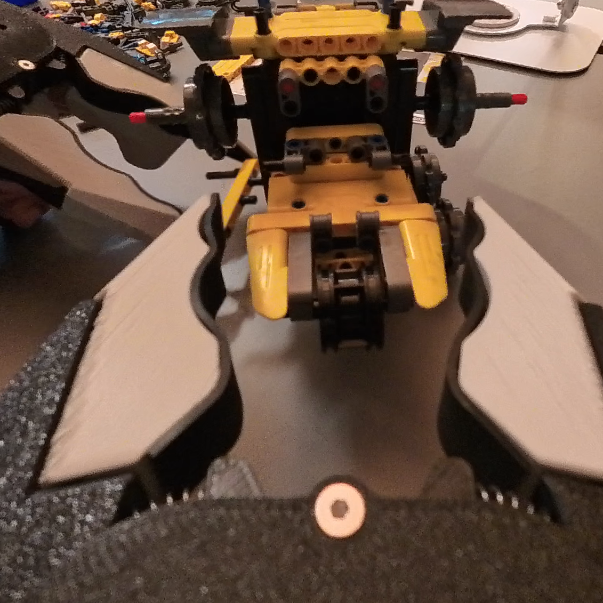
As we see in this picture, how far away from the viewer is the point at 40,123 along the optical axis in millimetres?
192

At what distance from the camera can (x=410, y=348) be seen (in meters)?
0.202

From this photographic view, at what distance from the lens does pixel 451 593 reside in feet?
0.161

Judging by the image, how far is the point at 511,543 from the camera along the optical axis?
0.052 meters

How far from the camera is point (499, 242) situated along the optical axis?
101 millimetres

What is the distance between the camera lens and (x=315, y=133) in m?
0.157

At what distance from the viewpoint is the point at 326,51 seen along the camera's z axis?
144 millimetres

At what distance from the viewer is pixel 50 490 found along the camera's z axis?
67 mm
